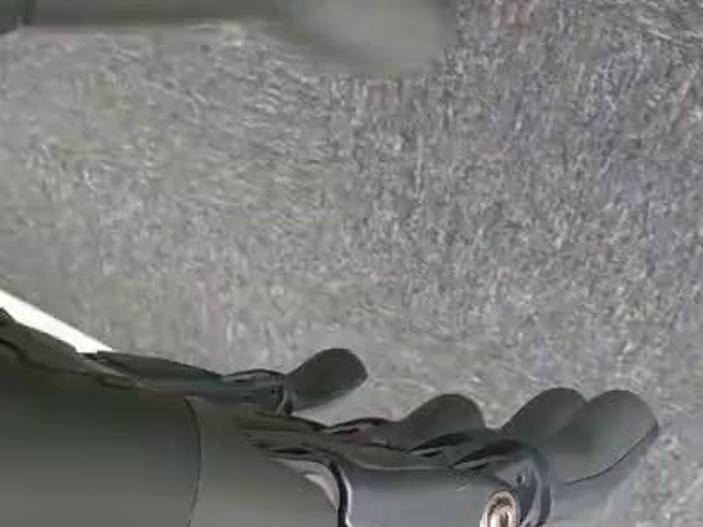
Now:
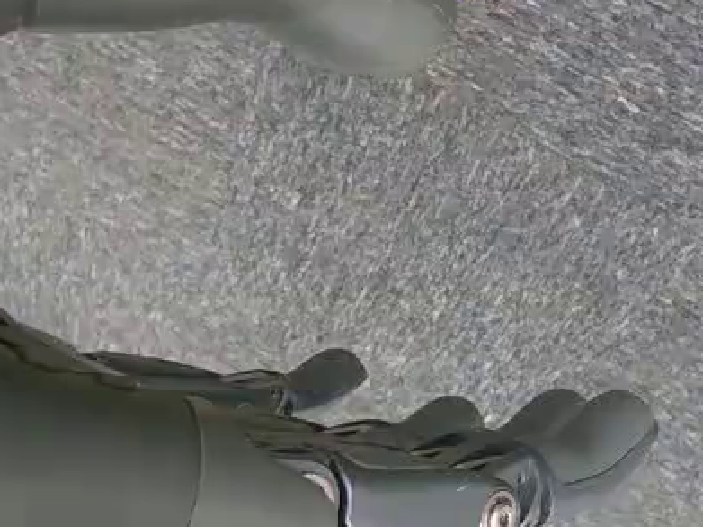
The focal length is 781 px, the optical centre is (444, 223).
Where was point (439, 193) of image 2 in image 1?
[545, 109]
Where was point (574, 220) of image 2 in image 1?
[696, 113]
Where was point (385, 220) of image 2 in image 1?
[492, 149]
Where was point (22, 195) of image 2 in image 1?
[135, 188]
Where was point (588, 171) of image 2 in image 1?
out of view
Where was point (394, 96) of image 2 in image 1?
[484, 12]
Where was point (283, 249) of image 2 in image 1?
[392, 199]
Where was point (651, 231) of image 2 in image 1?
out of view
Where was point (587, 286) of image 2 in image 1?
out of view
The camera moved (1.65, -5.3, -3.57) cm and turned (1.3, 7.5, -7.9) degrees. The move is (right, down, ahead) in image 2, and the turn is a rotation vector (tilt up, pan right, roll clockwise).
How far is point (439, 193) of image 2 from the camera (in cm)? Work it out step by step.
Match in image 1: (545, 109)
Lens distortion: small
Without the rotation = (545, 109) rotated by (-1.3, -7.5, 7.9) degrees = (456, 136)
Parallax in y = 136 − 193 = -57 px
Pixels from centre = 136 − 223 = -87 px
Depth = (focal length × move down − pixels from centre × move ahead) ÷ parallax = (781 × (-5.3) − (-87) × (-3.57)) ÷ (-57) = (-4139.3 − 310.59) ÷ (-57) = -4449.89 ÷ (-57) = 78.1 cm
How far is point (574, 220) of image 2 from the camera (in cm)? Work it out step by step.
Match in image 1: (696, 113)
Lens distortion: small
Without the rotation = (696, 113) rotated by (-1.3, -7.5, 7.9) degrees = (598, 162)
Parallax in y = 162 − 220 = -58 px
Pixels from centre = 162 − 223 = -61 px
Depth = (focal length × move down − pixels from centre × move ahead) ÷ parallax = (781 × (-5.3) − (-61) × (-3.57)) ÷ (-58) = (-4139.3 − 217.77) ÷ (-58) = -4357.07 ÷ (-58) = 75.1 cm
